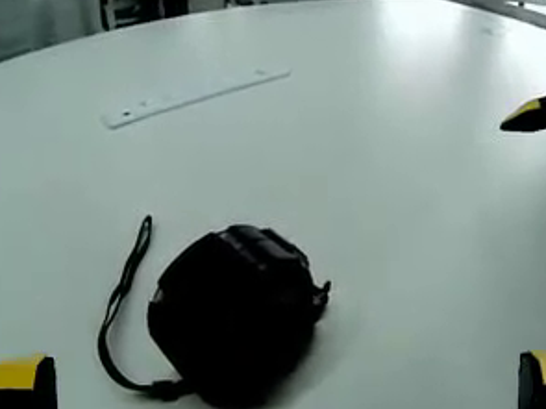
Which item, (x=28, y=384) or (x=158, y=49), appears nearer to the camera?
(x=28, y=384)

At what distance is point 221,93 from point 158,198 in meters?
0.25

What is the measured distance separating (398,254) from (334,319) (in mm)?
79

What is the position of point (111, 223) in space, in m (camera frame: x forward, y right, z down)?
(0.321, -0.139, 0.018)

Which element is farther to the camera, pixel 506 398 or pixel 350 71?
pixel 350 71

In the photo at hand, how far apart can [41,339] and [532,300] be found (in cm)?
34.8

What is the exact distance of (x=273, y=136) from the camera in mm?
436

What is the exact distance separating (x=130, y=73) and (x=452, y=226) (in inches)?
22.09

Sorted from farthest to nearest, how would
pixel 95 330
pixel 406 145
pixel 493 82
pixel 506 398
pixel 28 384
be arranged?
pixel 493 82, pixel 406 145, pixel 95 330, pixel 506 398, pixel 28 384

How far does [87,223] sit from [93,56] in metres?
0.56

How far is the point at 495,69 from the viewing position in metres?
0.67

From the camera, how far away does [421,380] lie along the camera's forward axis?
20.4cm

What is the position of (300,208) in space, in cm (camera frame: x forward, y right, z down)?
(33.6, 2.3, 0.3)

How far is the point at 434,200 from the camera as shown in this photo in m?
0.34

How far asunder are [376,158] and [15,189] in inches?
15.31

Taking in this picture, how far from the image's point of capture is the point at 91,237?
30.4 cm

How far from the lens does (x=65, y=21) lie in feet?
3.46

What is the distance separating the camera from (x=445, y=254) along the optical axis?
28.5 centimetres

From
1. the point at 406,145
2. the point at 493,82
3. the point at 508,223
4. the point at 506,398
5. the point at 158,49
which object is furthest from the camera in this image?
the point at 158,49

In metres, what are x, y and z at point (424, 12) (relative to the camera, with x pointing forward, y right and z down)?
(1.167, 0.517, -0.662)

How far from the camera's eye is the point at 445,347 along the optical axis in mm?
220

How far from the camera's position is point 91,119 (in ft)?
1.58

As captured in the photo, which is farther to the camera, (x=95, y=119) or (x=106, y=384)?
(x=95, y=119)
